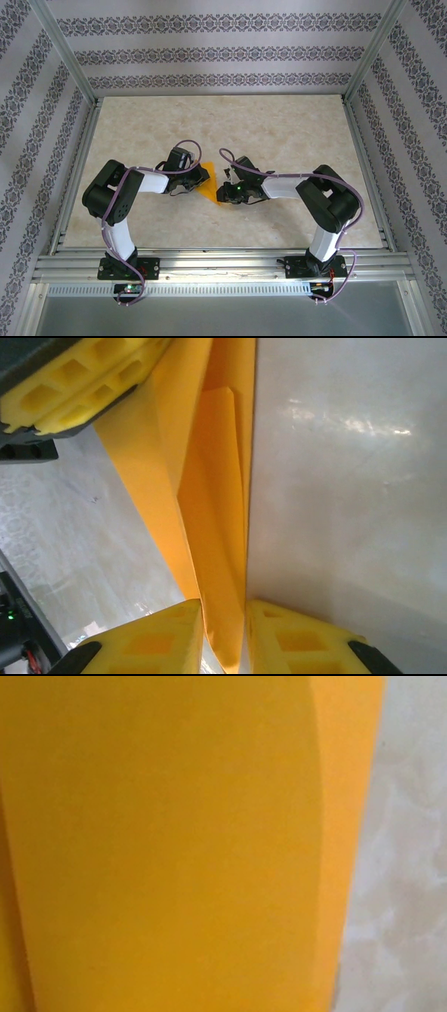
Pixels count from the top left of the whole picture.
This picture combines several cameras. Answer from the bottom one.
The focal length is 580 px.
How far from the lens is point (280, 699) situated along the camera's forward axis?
7.5 cm

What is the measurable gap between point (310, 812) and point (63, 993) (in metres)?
0.04

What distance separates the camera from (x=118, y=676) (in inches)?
2.37

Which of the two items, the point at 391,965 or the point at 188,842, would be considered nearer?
the point at 188,842

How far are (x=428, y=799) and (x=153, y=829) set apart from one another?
0.260ft

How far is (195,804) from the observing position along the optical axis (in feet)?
0.23

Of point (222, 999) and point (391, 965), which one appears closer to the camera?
point (222, 999)

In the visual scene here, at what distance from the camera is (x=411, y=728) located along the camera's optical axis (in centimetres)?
11.4

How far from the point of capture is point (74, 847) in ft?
0.20

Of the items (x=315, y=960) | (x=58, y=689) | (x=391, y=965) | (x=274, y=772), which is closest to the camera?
(x=58, y=689)

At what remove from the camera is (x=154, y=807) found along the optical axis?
0.217 ft

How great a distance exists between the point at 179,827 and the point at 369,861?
0.05 meters

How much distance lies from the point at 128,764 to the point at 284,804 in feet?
0.08

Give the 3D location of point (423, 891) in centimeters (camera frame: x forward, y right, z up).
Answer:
(13.3, 4.6, -1.1)

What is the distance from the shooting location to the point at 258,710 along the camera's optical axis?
73 mm

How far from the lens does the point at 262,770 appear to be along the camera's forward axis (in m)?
0.07

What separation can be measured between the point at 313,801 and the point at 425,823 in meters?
0.05

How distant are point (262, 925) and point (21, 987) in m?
0.03

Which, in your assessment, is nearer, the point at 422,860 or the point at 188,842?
the point at 188,842

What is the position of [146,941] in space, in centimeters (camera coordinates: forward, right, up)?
(7.0, -0.9, -1.2)

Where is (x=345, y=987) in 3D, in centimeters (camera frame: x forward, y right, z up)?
(11.5, 2.5, -2.9)

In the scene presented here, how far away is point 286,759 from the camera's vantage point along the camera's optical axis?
3.06 inches

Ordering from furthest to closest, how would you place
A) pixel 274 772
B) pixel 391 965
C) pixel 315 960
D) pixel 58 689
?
pixel 391 965 > pixel 315 960 > pixel 274 772 > pixel 58 689
